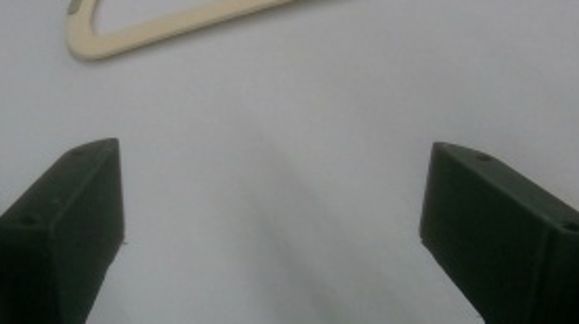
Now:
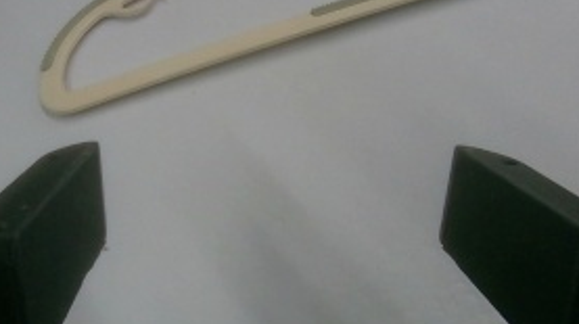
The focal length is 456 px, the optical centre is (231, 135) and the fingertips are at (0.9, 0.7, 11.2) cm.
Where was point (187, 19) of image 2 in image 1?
out of view
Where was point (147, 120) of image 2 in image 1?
[172, 69]
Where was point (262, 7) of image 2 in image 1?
out of view
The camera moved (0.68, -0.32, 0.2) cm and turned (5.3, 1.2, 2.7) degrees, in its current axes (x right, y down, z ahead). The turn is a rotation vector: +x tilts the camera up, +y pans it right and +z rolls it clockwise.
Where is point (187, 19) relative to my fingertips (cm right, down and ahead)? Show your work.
Match in image 1: out of view, so can't triangulate
Depth ≈ 23.5 cm
Right of the camera = (x − centre x) × depth ÷ focal length = (187 − 231) × 23.5 ÷ 456 = -2.3 cm
Down from the camera = (y − centre y) × depth ÷ focal length = (19 − 135) × 23.5 ÷ 456 = -6.0 cm
From the fingertips = (right, down, depth) − fingertips = (-2.3, -6.0, 23.5) − (0.9, 0.7, 11.2) = (-3.2, -6.7, 12.3) cm
Between the fingers? no
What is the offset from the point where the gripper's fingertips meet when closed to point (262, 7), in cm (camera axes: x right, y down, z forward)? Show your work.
Match in image 1: out of view, so can't triangulate
Depth ≈ 23.4 cm
Right of the camera = (x − centre x) × depth ÷ focal length = (262 − 231) × 23.4 ÷ 456 = 1.6 cm
Down from the camera = (y − centre y) × depth ÷ focal length = (7 − 135) × 23.4 ÷ 456 = -6.6 cm
From the fingertips = (right, down, depth) − fingertips = (1.6, -6.6, 23.4) − (0.9, 0.7, 11.2) = (0.7, -7.3, 12.2) cm
Between the fingers? no
